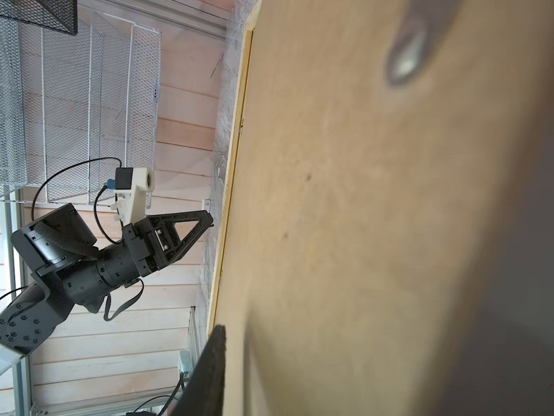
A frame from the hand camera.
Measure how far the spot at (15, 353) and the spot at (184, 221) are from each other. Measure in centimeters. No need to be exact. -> Best guess: 26 centimeters.
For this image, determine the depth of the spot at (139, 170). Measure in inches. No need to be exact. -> The depth is 12 inches.
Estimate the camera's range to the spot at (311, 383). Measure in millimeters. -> Roughly 116 millimeters.
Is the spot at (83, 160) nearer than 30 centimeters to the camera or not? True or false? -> false
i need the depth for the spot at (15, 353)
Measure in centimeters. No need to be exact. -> 25 centimeters or so.
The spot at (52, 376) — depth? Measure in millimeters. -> It's 587 millimeters away.
